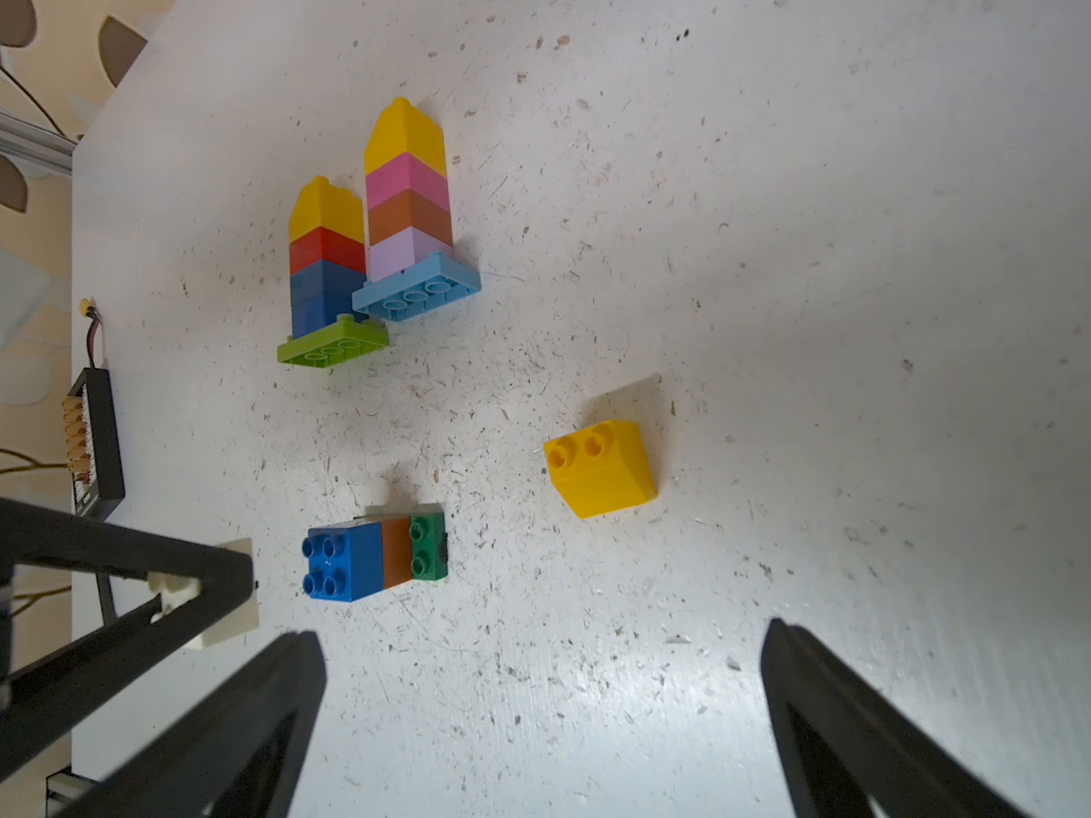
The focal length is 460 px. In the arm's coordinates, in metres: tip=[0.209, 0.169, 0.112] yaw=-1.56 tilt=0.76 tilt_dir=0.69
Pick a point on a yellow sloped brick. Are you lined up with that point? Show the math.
Yellow sloped brick: pixel (603, 471)
Going straight down, the gripper lands at: (673, 559)
Error right in the picture ≈ -0.019 m
Error up in the picture ≈ 0.034 m
Picture right, in the arm's axes = (cos(yaw), sin(yaw)) = (cos(-1.56), sin(-1.56)) = (0.011, -1.000)
Picture up, in the arm's axes = (-sin(yaw), cos(yaw)) = (1.000, 0.011)
Move = error right * picture right + error up * picture up = -0.019 * (0.011, -1.000) + 0.034 * (1.000, 0.011) = (0.034, 0.019) m
New position = tip + move = (0.209, 0.169) + (0.034, 0.019) = (0.243, 0.188) m
Distance to move = sqrt(0.034^2 + 0.019^2) = 0.039 m
Lined up (within 0.02 m)? 0.039 >= 0.02, so no
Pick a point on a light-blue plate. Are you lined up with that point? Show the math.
Light-blue plate: pixel (419, 290)
Going straight down, the gripper lands at: (673, 559)
Error right in the picture ≈ -0.122 m
Error up in the picture ≈ 0.118 m
Picture right, in the arm's axes = (cos(yaw), sin(yaw)) = (cos(-1.56), sin(-1.56)) = (0.011, -1.000)
Picture up, in the arm's axes = (-sin(yaw), cos(yaw)) = (1.000, 0.011)
Move = error right * picture right + error up * picture up = -0.122 * (0.011, -1.000) + 0.118 * (1.000, 0.011) = (0.117, 0.123) m
New position = tip + move = (0.209, 0.169) + (0.117, 0.123) = (0.326, 0.292) m
Distance to move = sqrt(0.117^2 + 0.123^2) = 0.170 m
Lined up (within 0.02 m)? 0.170 >= 0.02, so no
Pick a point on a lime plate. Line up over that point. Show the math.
Lime plate: pixel (330, 346)
Going straight down, the gripper lands at: (673, 559)
Error right in the picture ≈ -0.189 m
Error up in the picture ≈ 0.097 m
Picture right, in the arm's axes = (cos(yaw), sin(yaw)) = (cos(-1.56), sin(-1.56)) = (0.011, -1.000)
Picture up, in the arm's axes = (-sin(yaw), cos(yaw)) = (1.000, 0.011)
Move = error right * picture right + error up * picture up = -0.189 * (0.011, -1.000) + 0.097 * (1.000, 0.011) = (0.095, 0.190) m
New position = tip + move = (0.209, 0.169) + (0.095, 0.190) = (0.304, 0.359) m
Distance to move = sqrt(0.095^2 + 0.190^2) = 0.212 m
Lined up before the move (within 0.02 m)? 0.212 >= 0.02, so no
